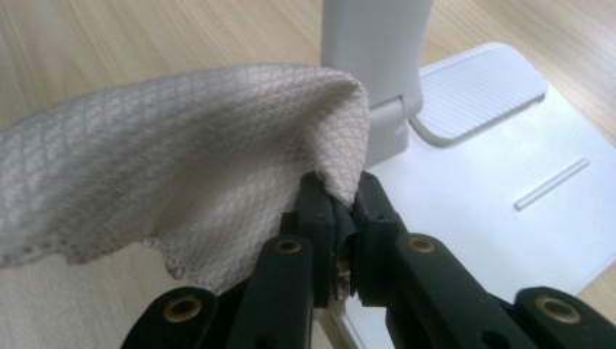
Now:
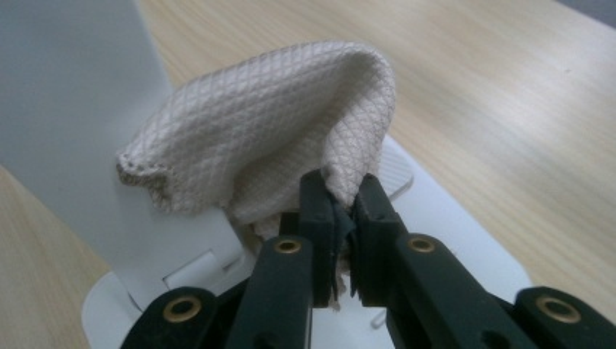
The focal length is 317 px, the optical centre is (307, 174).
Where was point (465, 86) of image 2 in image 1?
[579, 25]
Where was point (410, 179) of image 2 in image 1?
[545, 89]
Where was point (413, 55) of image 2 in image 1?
out of view
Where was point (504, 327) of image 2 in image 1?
on the gripper
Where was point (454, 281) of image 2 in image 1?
on the gripper
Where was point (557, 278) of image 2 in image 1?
out of view
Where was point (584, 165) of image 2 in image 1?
out of view
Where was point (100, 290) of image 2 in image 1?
hidden
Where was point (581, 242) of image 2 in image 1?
out of view
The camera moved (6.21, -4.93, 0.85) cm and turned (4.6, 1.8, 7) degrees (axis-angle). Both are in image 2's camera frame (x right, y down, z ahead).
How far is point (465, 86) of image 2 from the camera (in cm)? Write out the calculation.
In image 1: (579, 25)
Lens distortion: small
With the camera's turn undone = (579, 25) rotated by (-4.6, -1.8, -7) degrees = (536, 29)
Disparity in x = 536 − 465 = 71 px
Pixels from centre = 536 − 307 = 229 px
Depth = (focal length × move right − pixels from centre × move ahead) / disparity = (317 × 6.21 − 229 × 0.85) / 71 = (1968.57 − 194.65) / 71 = 1773.92 / 71 = 25.0 cm
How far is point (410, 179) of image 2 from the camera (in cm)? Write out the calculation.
In image 1: (545, 89)
Lens distortion: small
With the camera's turn undone = (545, 89) rotated by (-4.6, -1.8, -7) degrees = (515, 91)
Disparity in x = 515 − 410 = 105 px
Pixels from centre = 515 − 307 = 208 px
Depth = (focal length × move right − pixels from centre × move ahead) / disparity = (317 × 6.21 − 208 × 0.85) / 105 = (1968.57 − 176.8) / 105 = 1791.77 / 105 = 17.1 cm
